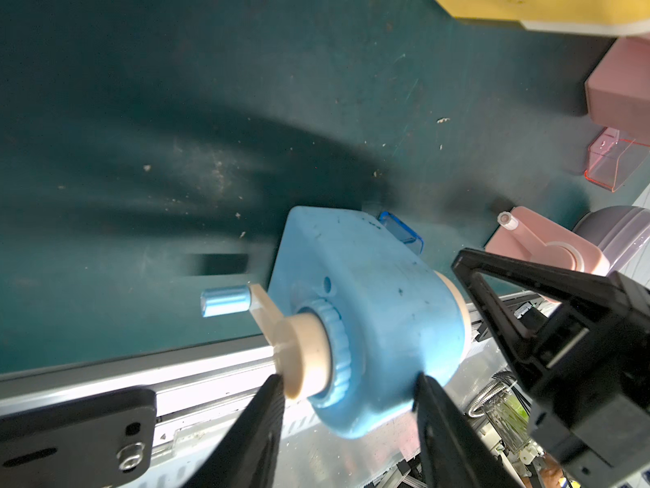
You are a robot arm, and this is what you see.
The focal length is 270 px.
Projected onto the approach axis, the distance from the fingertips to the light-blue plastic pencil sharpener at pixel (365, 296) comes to 7 mm.
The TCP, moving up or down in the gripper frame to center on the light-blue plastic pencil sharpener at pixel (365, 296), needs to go 34 mm up.
